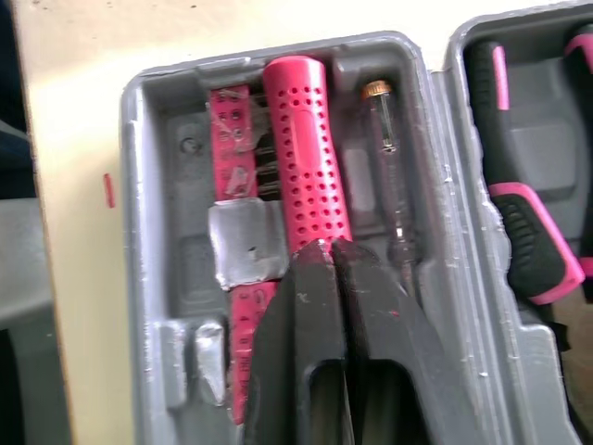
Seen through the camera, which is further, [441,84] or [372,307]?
[441,84]

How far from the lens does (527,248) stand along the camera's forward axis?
11.9 cm

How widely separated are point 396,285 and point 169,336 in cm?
8.6

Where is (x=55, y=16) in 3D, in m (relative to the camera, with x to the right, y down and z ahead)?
(-0.114, -0.096, 0.165)

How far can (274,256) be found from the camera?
12.7 cm

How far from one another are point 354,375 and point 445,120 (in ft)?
0.319

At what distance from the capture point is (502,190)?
0.406 ft

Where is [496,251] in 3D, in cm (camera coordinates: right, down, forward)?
(6.4, 0.9, 11.9)

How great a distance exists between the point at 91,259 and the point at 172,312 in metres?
0.047

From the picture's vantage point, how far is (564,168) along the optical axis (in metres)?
0.133

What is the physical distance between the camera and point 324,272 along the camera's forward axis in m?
0.075

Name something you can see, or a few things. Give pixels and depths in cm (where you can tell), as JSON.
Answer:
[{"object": "pink dotted handle", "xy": [305, 149], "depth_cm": 11.9}, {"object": "clear-handled tester", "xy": [387, 166]}]

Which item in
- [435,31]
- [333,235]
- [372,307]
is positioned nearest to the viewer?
[372,307]

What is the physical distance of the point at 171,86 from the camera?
13.7 cm

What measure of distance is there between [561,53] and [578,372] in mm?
116

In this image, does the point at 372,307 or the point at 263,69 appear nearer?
the point at 372,307

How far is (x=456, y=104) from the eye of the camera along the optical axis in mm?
126

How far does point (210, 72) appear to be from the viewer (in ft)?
0.433
